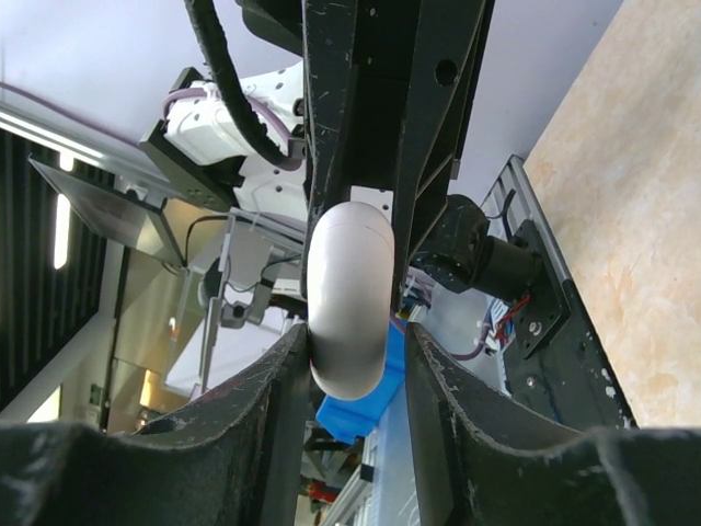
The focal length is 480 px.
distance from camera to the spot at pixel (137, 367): 437.7 cm
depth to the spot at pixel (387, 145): 19.6 cm
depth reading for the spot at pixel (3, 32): 77.7 cm
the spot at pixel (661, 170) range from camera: 38.3 cm
